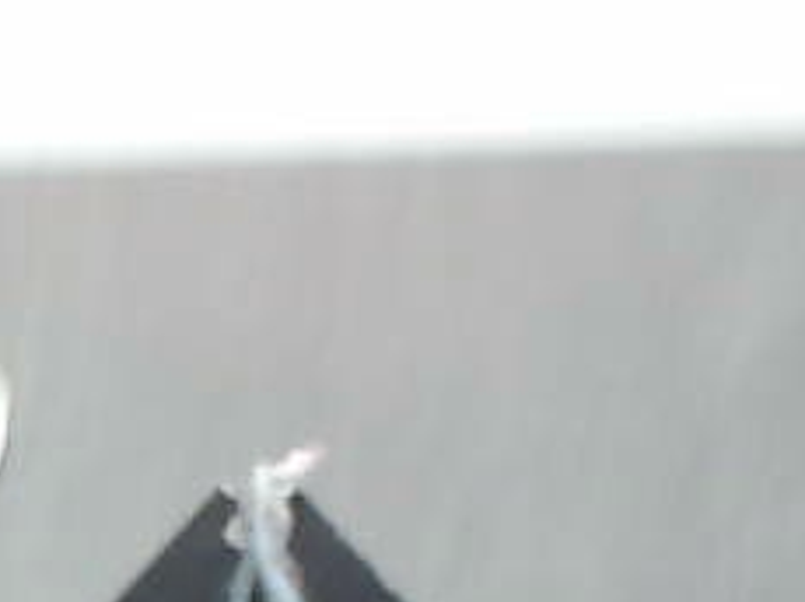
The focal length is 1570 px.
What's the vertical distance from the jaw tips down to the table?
34.1 cm
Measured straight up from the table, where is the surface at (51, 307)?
0.0 cm
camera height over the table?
44.2 cm
